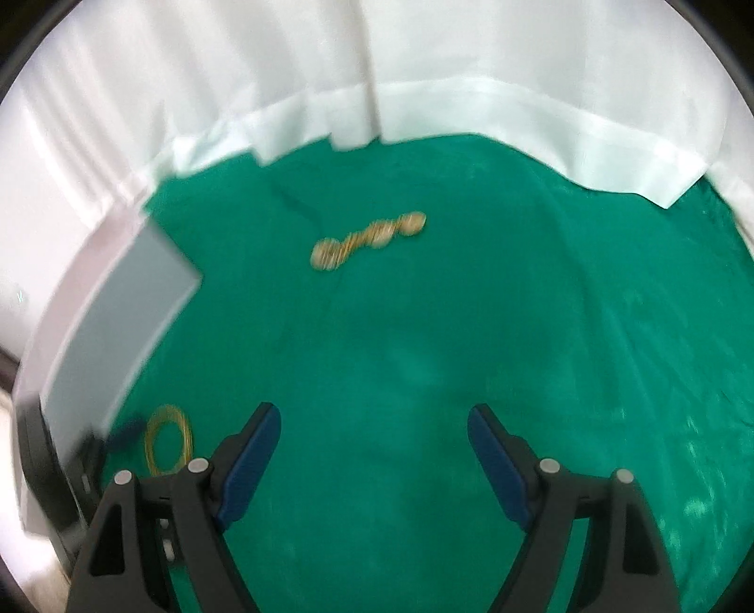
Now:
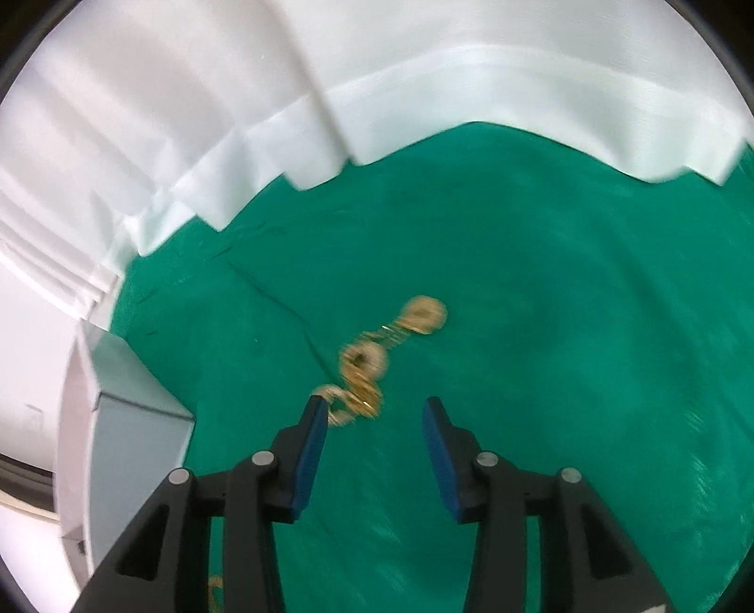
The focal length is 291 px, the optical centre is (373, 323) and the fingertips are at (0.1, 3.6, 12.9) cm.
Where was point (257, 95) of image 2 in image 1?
[329, 72]
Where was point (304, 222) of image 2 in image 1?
[335, 167]
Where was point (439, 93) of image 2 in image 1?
[454, 107]
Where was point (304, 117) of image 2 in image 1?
[357, 97]
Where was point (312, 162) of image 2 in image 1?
[353, 128]
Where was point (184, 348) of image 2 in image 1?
[209, 230]
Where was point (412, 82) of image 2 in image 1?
[437, 94]
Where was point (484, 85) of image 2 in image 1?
[486, 108]
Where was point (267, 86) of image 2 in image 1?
[339, 69]
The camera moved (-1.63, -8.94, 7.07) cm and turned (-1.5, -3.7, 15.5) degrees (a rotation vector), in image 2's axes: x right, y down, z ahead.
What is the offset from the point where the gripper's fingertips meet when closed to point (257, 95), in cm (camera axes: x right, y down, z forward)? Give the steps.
Same point in image 1: (329, 72)
Lens distortion: too large to triangulate
Depth: about 17.3 cm
Right of the camera: about -9.9 cm
Down from the camera: about -19.3 cm
From the fingertips = (right, down, depth) - fingertips = (-9.9, -19.3, 17.3) - (0.1, 3.6, 12.9) = (-10.0, -22.9, 4.4) cm
Between the fingers? no
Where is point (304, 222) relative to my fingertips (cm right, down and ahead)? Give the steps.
Same point in image 1: (335, 167)
Lens distortion: too large to triangulate
Depth: about 23.0 cm
Right of the camera: about -5.9 cm
Down from the camera: about -8.5 cm
From the fingertips = (right, down, depth) - fingertips = (-5.9, -8.5, 23.0) - (0.1, 3.6, 12.9) = (-6.0, -12.1, 10.1) cm
Between the fingers? no
